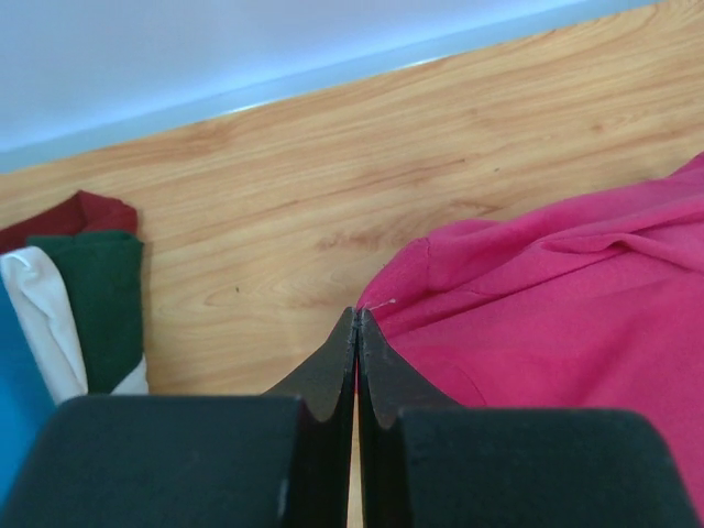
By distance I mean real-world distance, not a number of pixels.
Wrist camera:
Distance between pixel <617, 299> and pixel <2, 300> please 28.8 cm
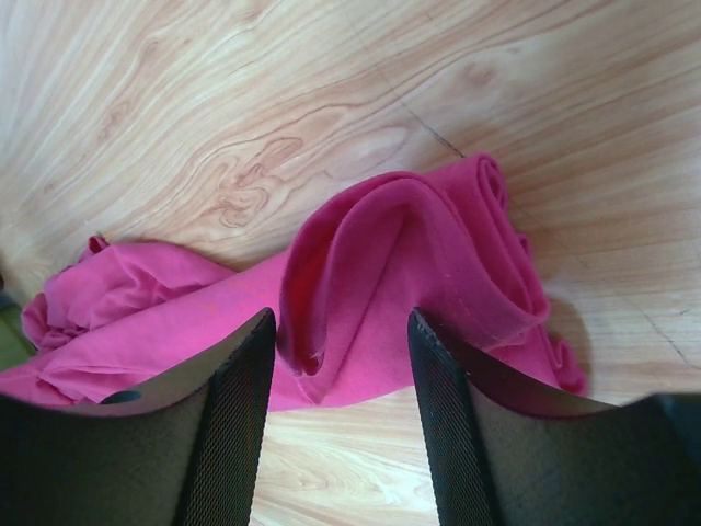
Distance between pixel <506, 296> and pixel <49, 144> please 35.6 cm
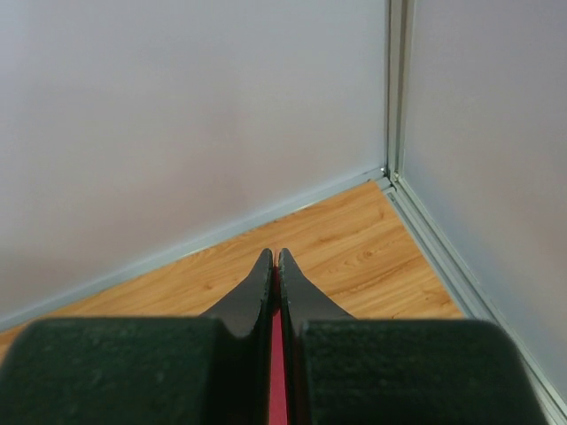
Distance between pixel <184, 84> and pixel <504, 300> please 59.4 cm
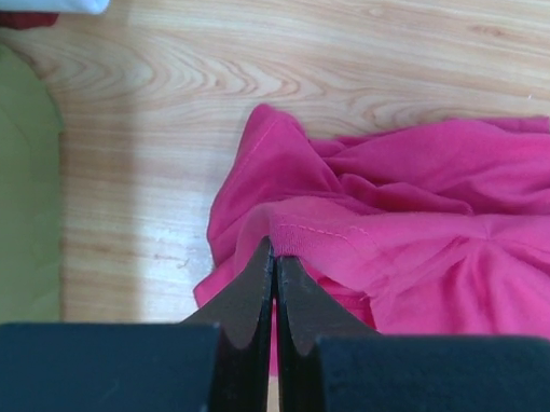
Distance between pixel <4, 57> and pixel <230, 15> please 14.0 cm
